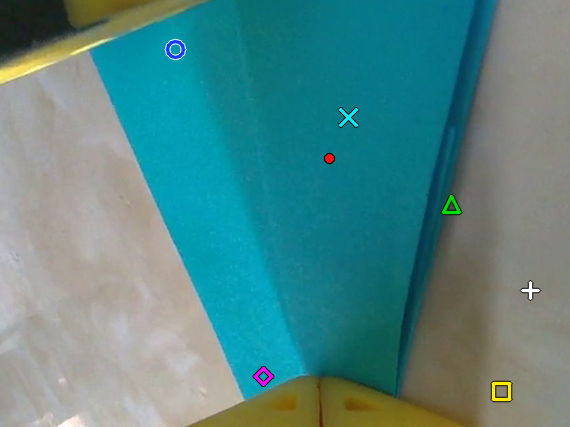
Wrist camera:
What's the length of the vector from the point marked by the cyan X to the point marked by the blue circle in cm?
4.1
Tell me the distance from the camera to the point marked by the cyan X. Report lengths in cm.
7.4
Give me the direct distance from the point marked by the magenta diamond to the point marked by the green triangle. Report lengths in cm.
5.7
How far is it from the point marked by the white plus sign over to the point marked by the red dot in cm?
3.4
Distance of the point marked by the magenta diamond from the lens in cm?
10.4
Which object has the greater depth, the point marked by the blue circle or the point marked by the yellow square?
point marked by the blue circle
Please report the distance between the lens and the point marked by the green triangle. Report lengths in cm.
6.8
